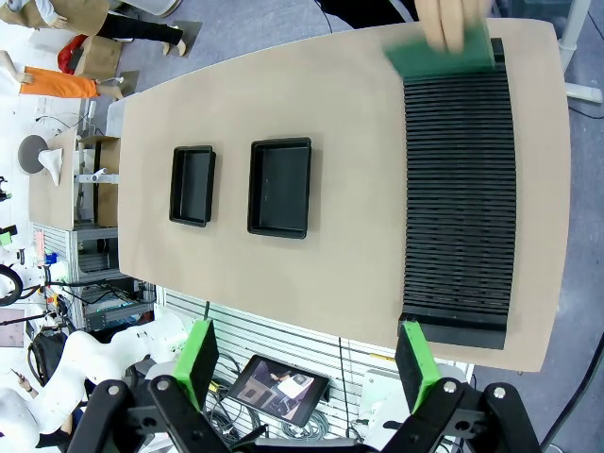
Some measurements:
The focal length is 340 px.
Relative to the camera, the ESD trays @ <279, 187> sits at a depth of 68cm.
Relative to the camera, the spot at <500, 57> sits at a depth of 40cm.
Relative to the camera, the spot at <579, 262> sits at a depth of 104cm.
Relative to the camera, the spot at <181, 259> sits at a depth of 86cm.
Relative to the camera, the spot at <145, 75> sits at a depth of 234cm.
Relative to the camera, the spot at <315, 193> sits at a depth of 64cm.
